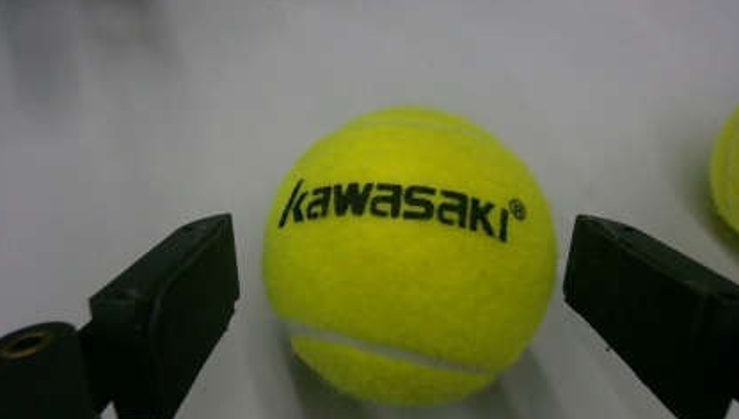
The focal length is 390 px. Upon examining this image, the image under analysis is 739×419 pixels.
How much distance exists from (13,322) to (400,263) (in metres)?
0.138

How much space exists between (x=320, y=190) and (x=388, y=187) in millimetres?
13

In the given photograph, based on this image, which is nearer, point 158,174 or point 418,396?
point 418,396

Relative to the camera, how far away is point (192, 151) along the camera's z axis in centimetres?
14.9

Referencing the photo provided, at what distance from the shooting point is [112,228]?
13.6 centimetres

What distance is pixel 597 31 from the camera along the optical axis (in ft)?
0.546

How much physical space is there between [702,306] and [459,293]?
0.124 ft

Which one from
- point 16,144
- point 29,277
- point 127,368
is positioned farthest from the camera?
point 16,144

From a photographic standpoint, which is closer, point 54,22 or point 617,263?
point 617,263

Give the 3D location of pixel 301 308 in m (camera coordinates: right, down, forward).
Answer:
(-0.012, 0.017, 0.068)

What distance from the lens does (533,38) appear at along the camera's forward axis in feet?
0.546

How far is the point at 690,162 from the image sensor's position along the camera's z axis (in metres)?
0.138

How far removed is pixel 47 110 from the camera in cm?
16.0

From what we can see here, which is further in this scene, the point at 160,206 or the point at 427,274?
the point at 160,206

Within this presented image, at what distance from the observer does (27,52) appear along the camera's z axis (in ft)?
0.571

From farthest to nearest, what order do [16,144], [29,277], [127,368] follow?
[16,144]
[29,277]
[127,368]

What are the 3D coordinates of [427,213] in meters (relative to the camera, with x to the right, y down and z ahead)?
(0.009, 0.001, 0.063)

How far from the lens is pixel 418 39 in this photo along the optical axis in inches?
6.64

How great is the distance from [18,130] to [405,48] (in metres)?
0.163

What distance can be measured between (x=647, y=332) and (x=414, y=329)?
4.5 centimetres

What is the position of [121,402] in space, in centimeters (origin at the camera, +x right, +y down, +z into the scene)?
(-3.9, 3.0, 6.0)

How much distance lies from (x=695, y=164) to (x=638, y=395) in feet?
0.280

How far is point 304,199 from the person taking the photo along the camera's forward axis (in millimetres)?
70
